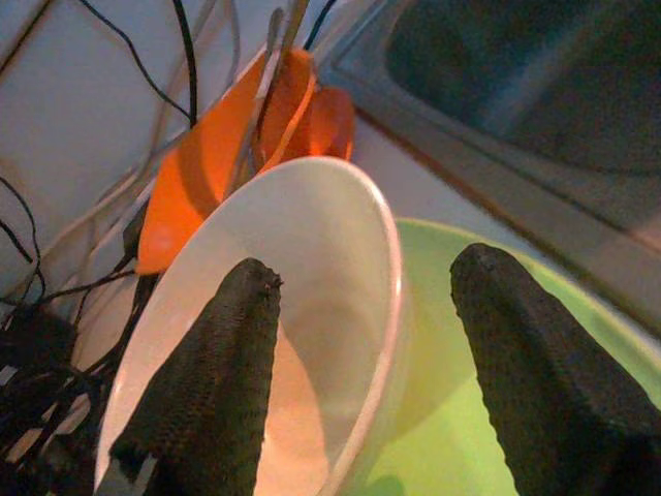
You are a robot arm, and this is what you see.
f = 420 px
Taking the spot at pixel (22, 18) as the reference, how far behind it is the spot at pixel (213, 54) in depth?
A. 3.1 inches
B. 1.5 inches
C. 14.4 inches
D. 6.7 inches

A

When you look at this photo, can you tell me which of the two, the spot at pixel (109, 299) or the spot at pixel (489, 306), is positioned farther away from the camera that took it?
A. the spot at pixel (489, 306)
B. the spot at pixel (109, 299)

B

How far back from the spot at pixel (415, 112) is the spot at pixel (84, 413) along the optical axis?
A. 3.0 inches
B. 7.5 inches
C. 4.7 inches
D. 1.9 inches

A

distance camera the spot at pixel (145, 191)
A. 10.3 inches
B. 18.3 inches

B

